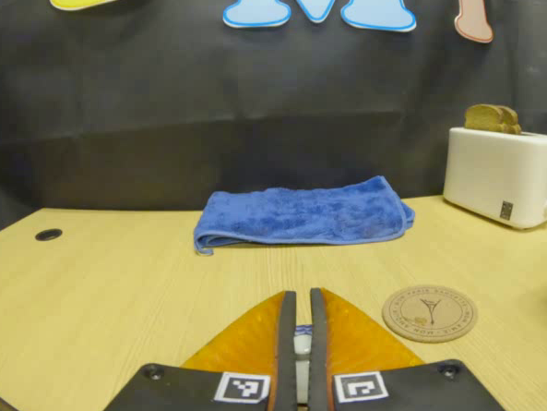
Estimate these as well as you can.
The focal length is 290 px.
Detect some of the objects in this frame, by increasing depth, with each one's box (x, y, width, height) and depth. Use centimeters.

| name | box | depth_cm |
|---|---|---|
| round brown coaster | [382, 285, 95, 58] | 22.8 |
| blue towel | [195, 176, 219, 79] | 46.4 |

